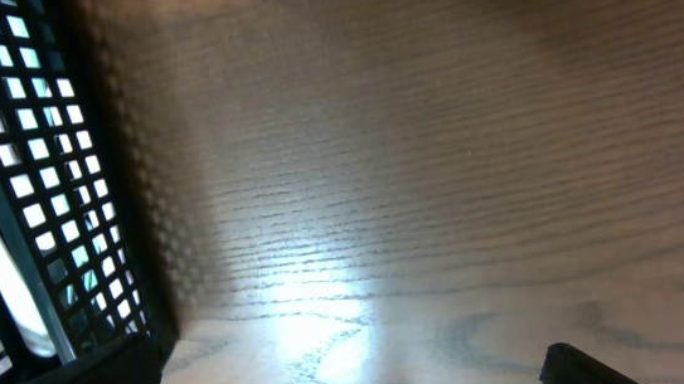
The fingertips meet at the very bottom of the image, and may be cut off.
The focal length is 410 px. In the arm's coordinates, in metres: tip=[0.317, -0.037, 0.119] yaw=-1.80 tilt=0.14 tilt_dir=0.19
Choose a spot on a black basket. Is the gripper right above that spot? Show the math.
Black basket: pixel (24, 111)
Where the gripper would land: (362, 213)
Error right in the picture ≈ -0.136 m
Error up in the picture ≈ 0.056 m
Picture right, in the arm's axes = (cos(yaw), sin(yaw)) = (cos(-1.80), sin(-1.80)) = (-0.227, -0.974)
Picture up, in the arm's axes = (-sin(yaw), cos(yaw)) = (0.974, -0.227)
Move = error right × picture right + error up × picture up = -0.136 × (-0.227, -0.974) + 0.056 × (0.974, -0.227) = (0.085, 0.120) m
New position = tip + move = (0.317, -0.037) + (0.085, 0.120) = (0.402, 0.083) m
Length of the move = √(0.085² + 0.120²) = 0.147 m
Lined up (within 0.02 m)? 0.147 ≥ 0.02, so no
